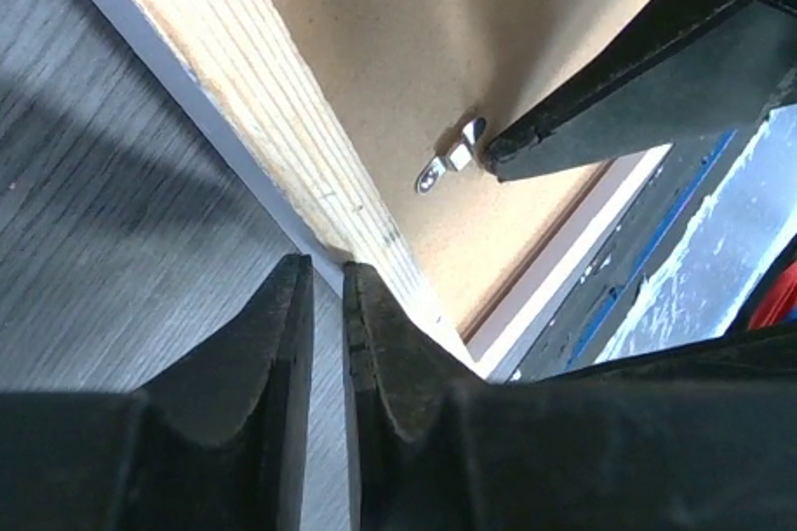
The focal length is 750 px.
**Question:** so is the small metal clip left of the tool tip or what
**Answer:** no

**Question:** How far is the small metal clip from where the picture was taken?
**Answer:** Roughly 17.6 cm from the viewpoint.

